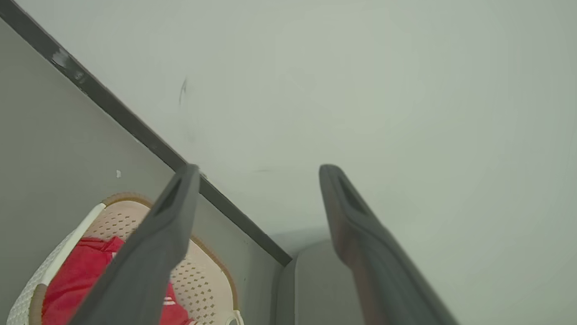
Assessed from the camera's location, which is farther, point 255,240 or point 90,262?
point 255,240

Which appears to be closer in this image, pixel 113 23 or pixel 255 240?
pixel 113 23

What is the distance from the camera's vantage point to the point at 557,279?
936mm

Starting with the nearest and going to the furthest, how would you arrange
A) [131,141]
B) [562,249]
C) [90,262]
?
[90,262] → [131,141] → [562,249]

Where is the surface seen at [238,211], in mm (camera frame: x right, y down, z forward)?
(-130, 127, 817)

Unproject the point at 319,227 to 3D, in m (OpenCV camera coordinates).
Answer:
(0.081, 0.171, 0.842)

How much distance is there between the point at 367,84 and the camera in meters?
0.566

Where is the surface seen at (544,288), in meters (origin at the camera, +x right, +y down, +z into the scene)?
(0.751, 0.368, 0.970)

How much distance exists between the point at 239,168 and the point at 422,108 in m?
0.405

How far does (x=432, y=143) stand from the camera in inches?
25.31

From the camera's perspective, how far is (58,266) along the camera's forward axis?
30.5cm

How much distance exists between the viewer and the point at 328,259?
0.765 m

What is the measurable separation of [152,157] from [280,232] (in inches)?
15.48

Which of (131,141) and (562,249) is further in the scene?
(562,249)

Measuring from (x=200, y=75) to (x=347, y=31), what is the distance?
0.908ft

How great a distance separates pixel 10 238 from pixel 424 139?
0.714 metres

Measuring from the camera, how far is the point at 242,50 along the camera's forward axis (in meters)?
0.531

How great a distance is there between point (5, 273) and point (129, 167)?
275 millimetres

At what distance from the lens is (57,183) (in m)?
0.481

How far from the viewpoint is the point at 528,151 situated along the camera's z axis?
646mm

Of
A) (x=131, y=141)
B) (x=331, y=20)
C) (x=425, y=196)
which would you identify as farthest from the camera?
(x=425, y=196)

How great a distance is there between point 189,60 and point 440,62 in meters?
0.443

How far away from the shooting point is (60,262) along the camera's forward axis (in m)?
0.307
